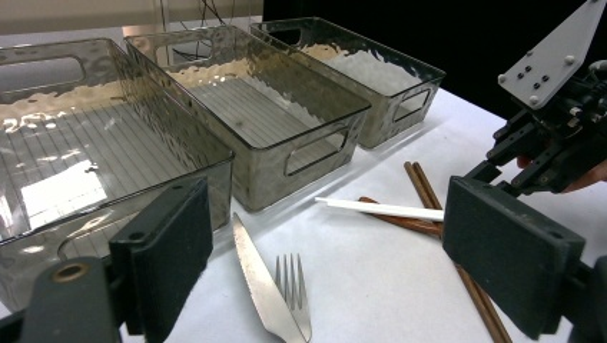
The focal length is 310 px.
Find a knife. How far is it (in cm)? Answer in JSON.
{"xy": [279, 322], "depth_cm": 20.7}
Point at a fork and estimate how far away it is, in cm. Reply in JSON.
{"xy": [291, 289], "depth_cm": 24.0}
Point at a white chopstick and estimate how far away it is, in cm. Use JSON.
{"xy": [378, 209], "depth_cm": 30.4}
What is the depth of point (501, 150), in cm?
29.7
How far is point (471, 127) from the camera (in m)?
0.487
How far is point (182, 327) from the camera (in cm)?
20.7
